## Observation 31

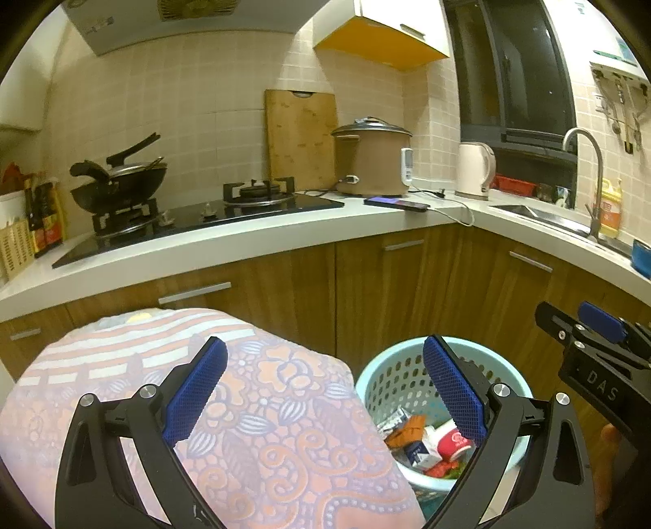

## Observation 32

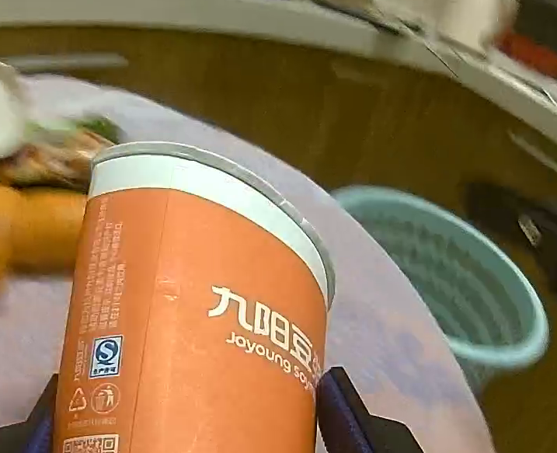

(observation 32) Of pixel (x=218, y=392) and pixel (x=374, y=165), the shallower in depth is pixel (x=218, y=392).
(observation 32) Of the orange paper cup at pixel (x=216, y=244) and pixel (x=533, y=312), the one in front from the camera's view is the orange paper cup at pixel (x=216, y=244).
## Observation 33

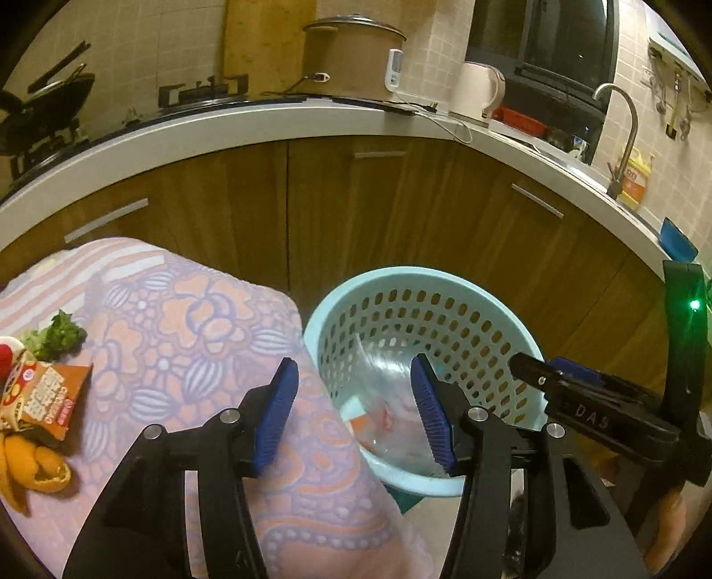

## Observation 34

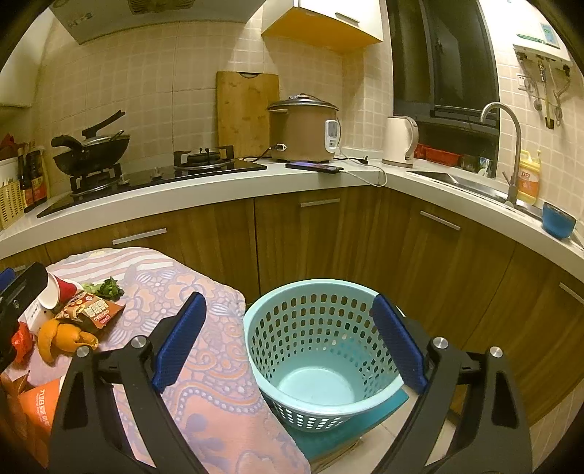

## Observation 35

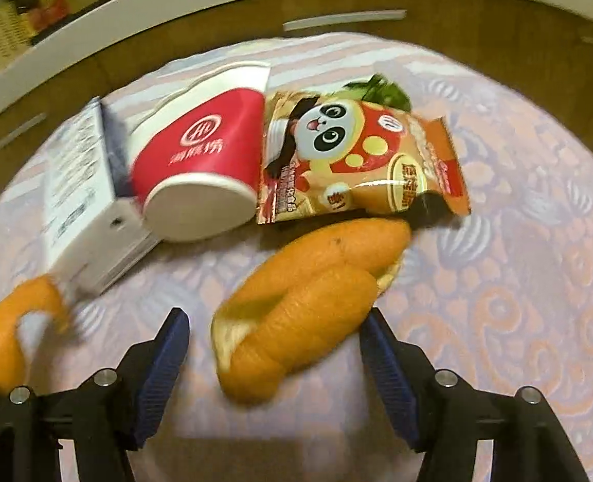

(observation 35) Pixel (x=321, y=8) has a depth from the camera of 284 mm.
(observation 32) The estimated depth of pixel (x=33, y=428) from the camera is 81 mm.
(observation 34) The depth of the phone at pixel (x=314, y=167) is 592 mm.
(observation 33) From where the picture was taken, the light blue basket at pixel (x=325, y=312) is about 272 mm away.
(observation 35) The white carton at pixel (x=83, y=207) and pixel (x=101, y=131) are 55 mm apart.
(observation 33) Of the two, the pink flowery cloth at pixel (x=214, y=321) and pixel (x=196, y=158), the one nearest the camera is the pink flowery cloth at pixel (x=214, y=321).
